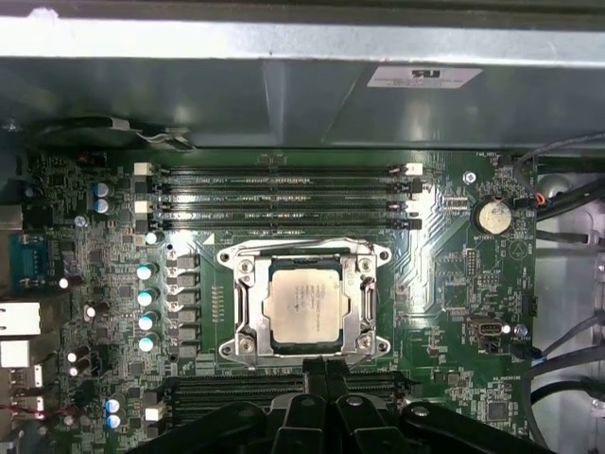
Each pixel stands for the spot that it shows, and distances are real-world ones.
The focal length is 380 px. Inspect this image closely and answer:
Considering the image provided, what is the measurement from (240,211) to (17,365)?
0.141 m

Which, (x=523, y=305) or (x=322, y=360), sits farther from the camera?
(x=523, y=305)

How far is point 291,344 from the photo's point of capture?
0.224 m

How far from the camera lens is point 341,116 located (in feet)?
0.514

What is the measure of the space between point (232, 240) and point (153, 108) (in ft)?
0.295

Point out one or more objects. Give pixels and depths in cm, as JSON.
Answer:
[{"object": "cpu", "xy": [304, 308], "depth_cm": 21.8}, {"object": "green motherboard", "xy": [454, 312], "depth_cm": 23.2}]

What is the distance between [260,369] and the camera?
0.227 metres

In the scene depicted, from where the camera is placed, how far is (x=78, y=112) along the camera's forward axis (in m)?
0.156

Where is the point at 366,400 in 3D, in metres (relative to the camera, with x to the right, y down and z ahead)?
(0.019, 0.051, 0.113)

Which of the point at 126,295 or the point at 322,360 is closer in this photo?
the point at 322,360

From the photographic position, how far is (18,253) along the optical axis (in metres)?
0.207

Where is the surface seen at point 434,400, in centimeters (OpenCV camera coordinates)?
(8.3, 10.6, 23.4)

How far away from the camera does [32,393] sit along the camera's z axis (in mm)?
205

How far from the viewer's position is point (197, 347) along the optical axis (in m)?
0.223

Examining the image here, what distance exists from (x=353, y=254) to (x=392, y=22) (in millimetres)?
159

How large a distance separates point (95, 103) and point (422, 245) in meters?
0.185

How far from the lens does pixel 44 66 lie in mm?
110

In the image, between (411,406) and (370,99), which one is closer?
(411,406)
